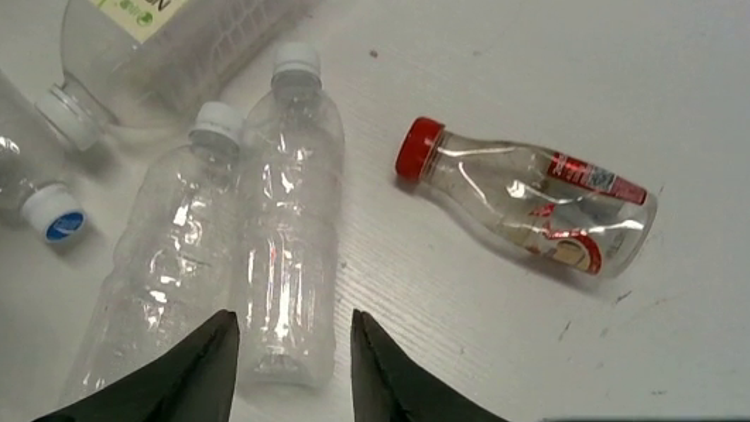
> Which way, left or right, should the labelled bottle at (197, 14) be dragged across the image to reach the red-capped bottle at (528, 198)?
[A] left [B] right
B
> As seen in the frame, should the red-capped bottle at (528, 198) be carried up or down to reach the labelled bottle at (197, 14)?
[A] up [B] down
A
